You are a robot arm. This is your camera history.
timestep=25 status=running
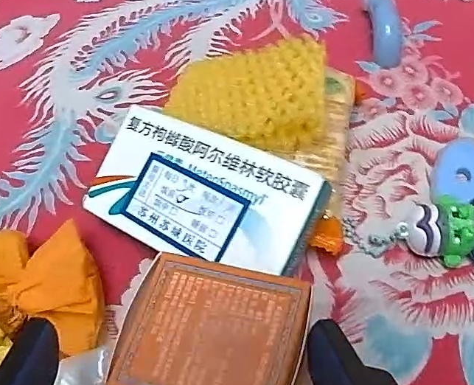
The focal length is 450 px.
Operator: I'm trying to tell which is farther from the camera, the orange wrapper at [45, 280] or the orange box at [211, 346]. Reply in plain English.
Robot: The orange wrapper, by depth.
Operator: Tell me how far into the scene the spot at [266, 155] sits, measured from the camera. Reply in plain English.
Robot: Somewhere near 16.1 cm.
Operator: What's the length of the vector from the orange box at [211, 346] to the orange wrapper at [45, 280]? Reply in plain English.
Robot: The distance is about 8.1 cm.
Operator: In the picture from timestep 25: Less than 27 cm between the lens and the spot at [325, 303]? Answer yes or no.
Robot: Yes
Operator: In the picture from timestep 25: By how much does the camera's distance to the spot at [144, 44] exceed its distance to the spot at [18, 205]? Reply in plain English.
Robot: The spot at [144, 44] sits 7.6 cm further back.
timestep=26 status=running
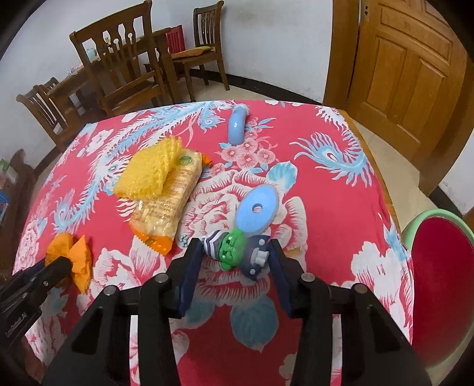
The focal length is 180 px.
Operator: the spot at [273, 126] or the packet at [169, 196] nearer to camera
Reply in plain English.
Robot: The packet at [169, 196] is nearer.
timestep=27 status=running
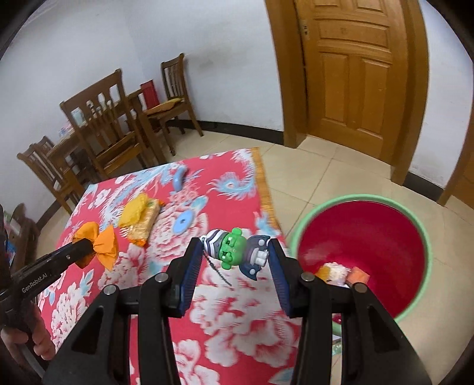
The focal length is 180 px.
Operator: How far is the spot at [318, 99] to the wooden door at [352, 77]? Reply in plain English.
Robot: roughly 37.1 cm
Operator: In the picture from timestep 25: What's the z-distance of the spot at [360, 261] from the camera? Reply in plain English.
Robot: 17.7 cm from the camera.
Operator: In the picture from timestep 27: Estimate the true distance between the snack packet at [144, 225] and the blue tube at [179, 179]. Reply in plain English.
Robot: 11.9 cm
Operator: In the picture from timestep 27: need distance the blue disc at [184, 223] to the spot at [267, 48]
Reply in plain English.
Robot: Straight line: 124.6 cm.
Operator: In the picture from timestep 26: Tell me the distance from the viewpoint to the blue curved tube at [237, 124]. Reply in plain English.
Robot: About 19.1 cm from the camera.
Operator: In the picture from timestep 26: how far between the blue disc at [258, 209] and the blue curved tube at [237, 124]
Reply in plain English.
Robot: ~10.1 cm
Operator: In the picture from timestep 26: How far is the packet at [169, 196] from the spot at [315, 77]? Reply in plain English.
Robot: I'd say 129.6 cm.
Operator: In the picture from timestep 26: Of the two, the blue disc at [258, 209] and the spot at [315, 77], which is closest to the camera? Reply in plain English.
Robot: The blue disc at [258, 209], I think.
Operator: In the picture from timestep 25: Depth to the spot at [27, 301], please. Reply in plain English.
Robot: About 15.6 cm.
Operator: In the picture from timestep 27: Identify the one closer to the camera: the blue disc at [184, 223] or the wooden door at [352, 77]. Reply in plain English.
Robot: The closer one is the blue disc.
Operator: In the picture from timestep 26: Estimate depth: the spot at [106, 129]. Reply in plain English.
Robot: Its depth is about 27.7 cm.
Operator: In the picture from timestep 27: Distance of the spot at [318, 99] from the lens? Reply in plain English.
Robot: Maybe 118.4 cm.
